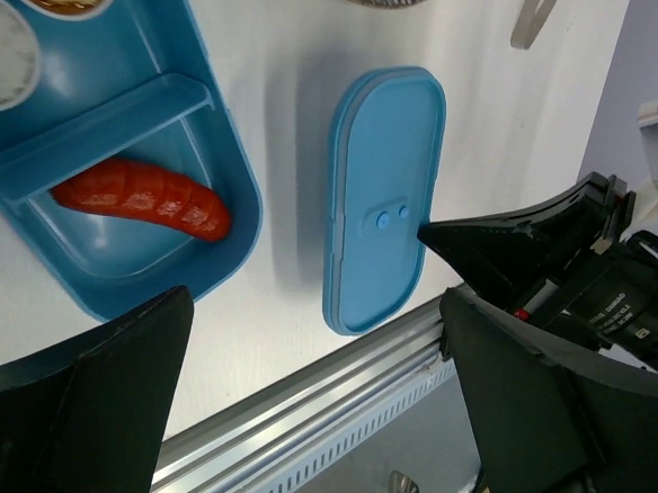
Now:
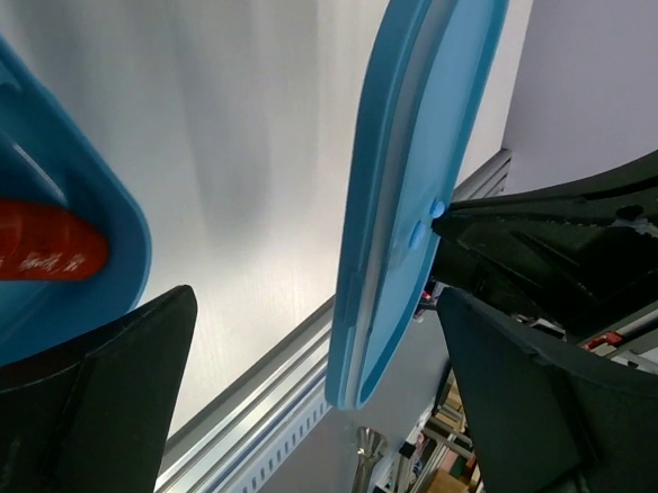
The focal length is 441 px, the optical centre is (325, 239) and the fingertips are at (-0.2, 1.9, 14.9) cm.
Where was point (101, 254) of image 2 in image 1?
[226, 226]
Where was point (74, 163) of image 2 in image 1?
[225, 160]
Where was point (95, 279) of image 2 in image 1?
[217, 244]
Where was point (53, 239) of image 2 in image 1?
[204, 206]
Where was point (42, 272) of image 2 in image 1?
[192, 227]
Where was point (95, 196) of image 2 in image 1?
[230, 187]
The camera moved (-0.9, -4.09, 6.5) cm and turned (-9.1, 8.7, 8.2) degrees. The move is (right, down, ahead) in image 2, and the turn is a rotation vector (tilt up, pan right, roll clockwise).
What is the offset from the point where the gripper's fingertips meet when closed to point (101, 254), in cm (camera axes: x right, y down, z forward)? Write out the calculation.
Same point in image 1: (226, 226)
Lens distortion: small
With the camera's turn undone = (226, 226) rotated by (9.1, -8.7, -8.2) degrees = (144, 173)
Parallax in y = 173 - 254 = -81 px
Pixels from centre = 173 - 239 = -66 px
Depth = (focal length * move down - pixels from centre * move ahead) / parallax = (441 * (-4.09) - (-66) * 6.5) / (-81) = (-1803.69 - (-429)) / (-81) = -1374.69 / (-81) = 17.0 cm
Right of the camera = (x - centre x) * depth / focal length = (101 - 325) * 17.0 / 441 = -8.6 cm
Down from the camera = (y - centre y) * depth / focal length = (254 - 239) * 17.0 / 441 = 0.6 cm
From the fingertips = (right, down, depth) - fingertips = (-8.6, 0.6, 17.0) - (-0.2, 1.9, 14.9) = (-8.4, -1.3, 2.1) cm
Between the fingers? no
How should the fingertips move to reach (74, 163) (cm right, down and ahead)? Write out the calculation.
Same point in image 1: (225, 160)
Lens distortion: small
With the camera's turn undone = (225, 160) rotated by (9.1, -8.7, -8.2) degrees = (129, 101)
Parallax in y = 101 - 163 = -62 px
Pixels from centre = 101 - 239 = -138 px
Depth = (focal length * move down - pixels from centre * move ahead) / parallax = (441 * (-4.09) - (-138) * 6.5) / (-62) = (-1803.69 - (-897)) / (-62) = -906.69 / (-62) = 14.6 cm
Right of the camera = (x - centre x) * depth / focal length = (74 - 325) * 14.6 / 441 = -8.3 cm
Down from the camera = (y - centre y) * depth / focal length = (163 - 239) * 14.6 / 441 = -2.5 cm
From the fingertips = (right, down, depth) - fingertips = (-8.3, -2.5, 14.6) - (-0.2, 1.9, 14.9) = (-8.1, -4.4, -0.3) cm
Between the fingers? no
